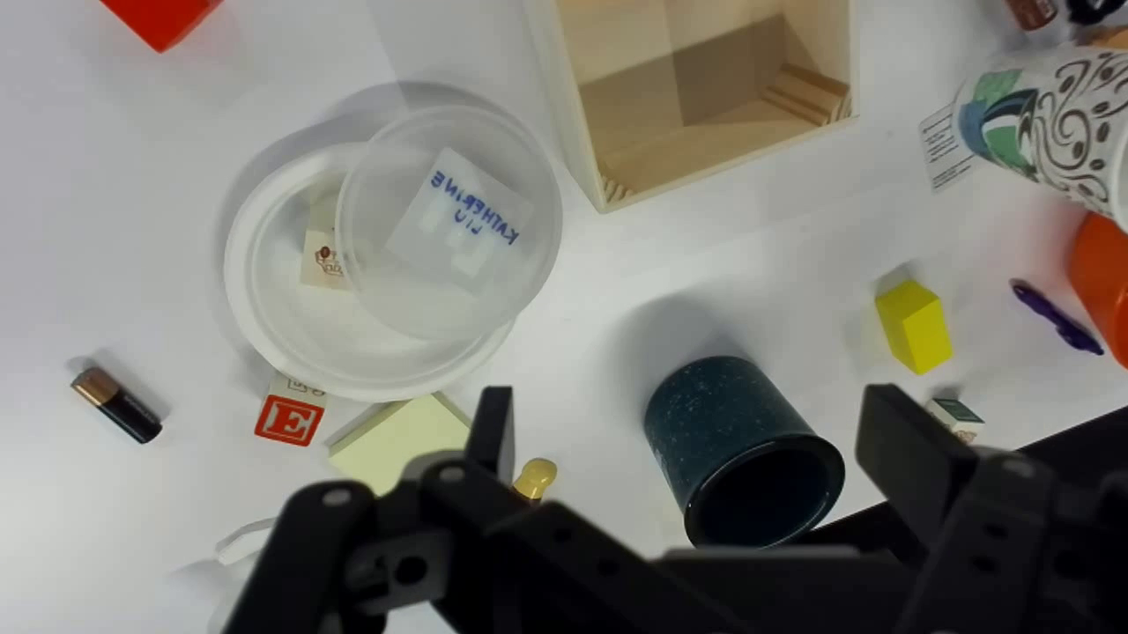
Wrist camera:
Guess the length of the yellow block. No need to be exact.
68 millimeters.
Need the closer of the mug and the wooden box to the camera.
The wooden box.
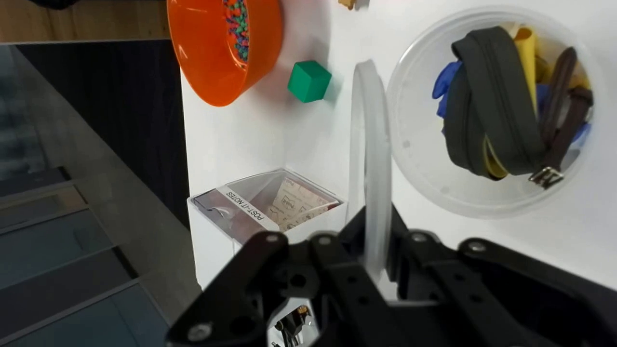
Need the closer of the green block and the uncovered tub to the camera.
The uncovered tub.
